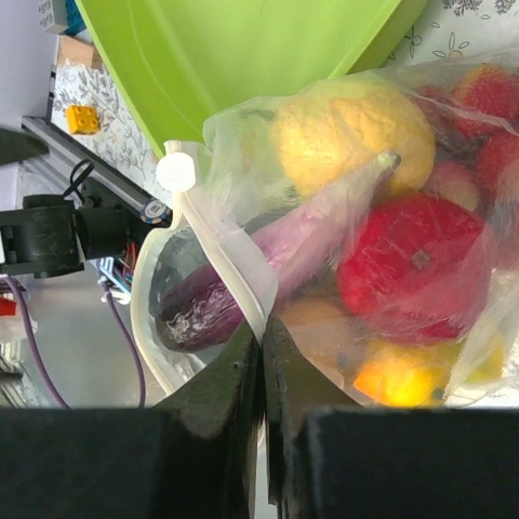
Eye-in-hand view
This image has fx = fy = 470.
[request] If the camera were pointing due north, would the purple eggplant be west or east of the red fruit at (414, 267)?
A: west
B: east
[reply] A
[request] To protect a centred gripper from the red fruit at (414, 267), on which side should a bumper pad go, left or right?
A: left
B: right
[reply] B
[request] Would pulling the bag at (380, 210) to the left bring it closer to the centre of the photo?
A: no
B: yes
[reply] B
